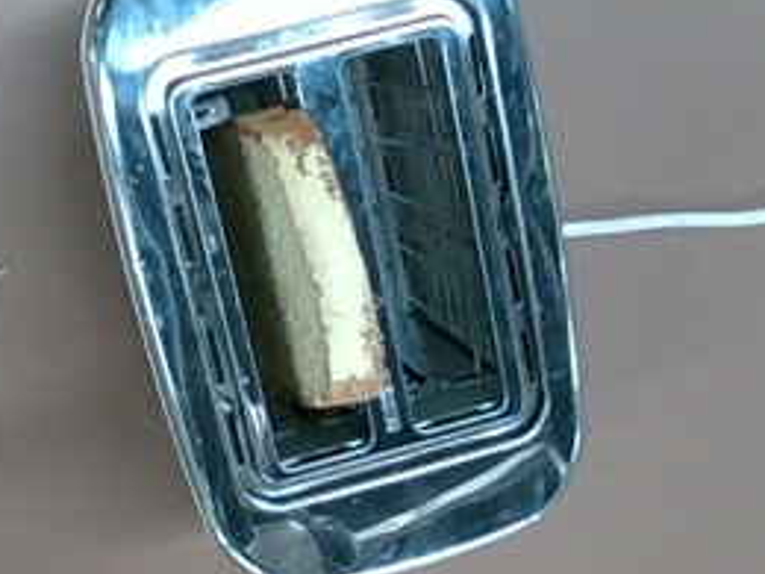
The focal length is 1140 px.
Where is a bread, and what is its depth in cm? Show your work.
Location: (301, 263)
Endpoints: (263, 110), (333, 408)
Size in pixels = sqrt((333 - 263)**2 + (408 - 110)**2) = 306 px
True size ~ 10.1 cm
Distance = focal length * true size / size in pixels = 1140 * 10.1 / 306 = 37.6 cm
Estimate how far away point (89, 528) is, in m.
0.602
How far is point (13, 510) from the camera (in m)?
0.594
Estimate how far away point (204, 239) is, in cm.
38.9
